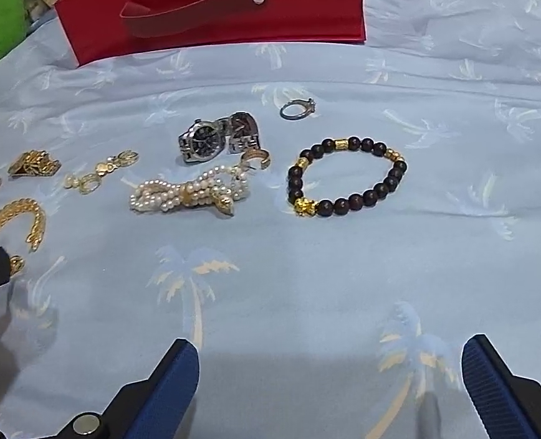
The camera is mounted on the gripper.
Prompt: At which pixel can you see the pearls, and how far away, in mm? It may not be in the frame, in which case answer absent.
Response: (x=187, y=195), 199 mm

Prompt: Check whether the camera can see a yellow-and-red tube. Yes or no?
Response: No.

